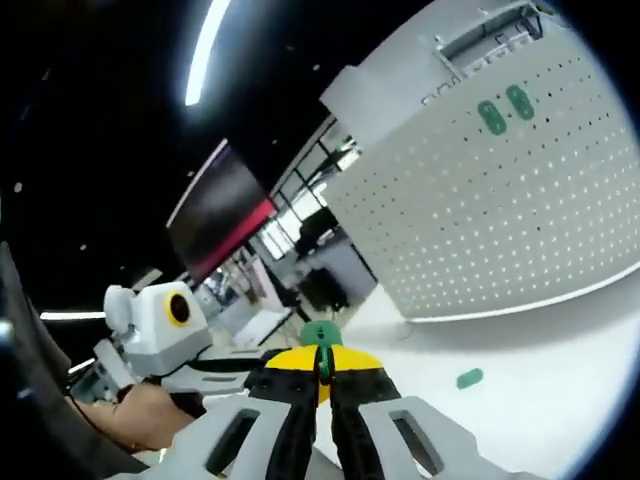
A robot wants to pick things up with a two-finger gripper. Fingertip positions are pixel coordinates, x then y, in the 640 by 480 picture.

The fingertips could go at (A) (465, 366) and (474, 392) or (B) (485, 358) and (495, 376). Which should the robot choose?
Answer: A

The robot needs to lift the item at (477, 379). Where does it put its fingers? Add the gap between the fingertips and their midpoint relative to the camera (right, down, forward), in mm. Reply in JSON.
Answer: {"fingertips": [[466, 369], [473, 388]], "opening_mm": 44, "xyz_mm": [229, 206, 223]}

